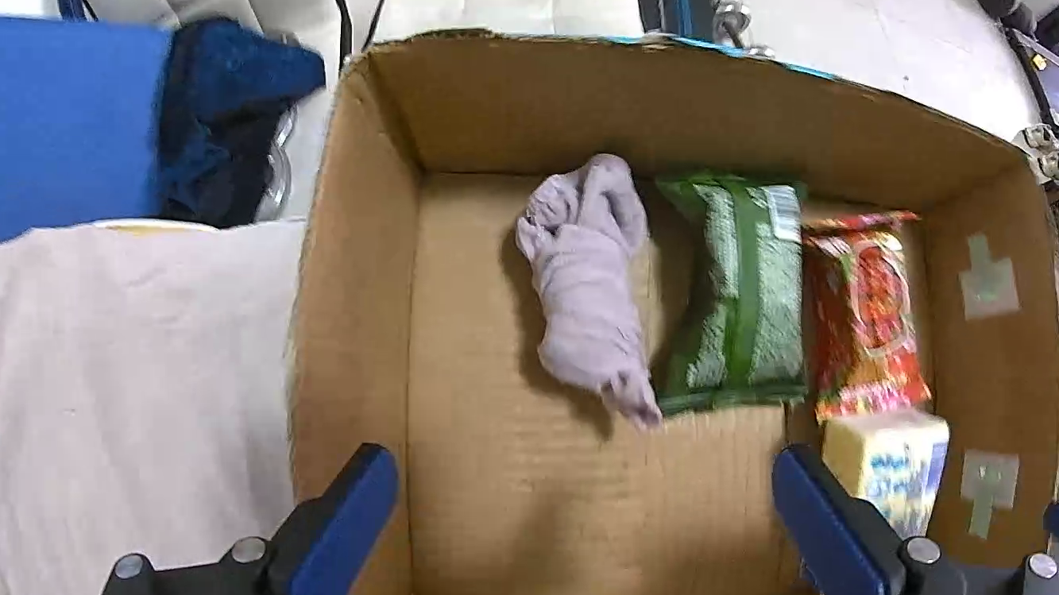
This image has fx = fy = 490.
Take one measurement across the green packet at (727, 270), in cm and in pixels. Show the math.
Actual size ≈ 11.2 cm
Opposite edges: (725, 174), (731, 407)
Size in pixels = √((731 - 725)² + (407 - 174)²) = 233 px
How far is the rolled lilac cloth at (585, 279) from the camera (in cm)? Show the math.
Actual size ≈ 9.5 cm
Opposite edges: (577, 169), (594, 393)
Size in pixels = √((594 - 577)² + (393 - 169)²) = 225 px
Distance from the camera = focal length × actual size / size in pixels = 490 × 9.5 / 225 = 20.7 cm
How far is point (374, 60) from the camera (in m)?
0.142
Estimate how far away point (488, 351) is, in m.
0.228
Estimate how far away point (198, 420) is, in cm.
20.2
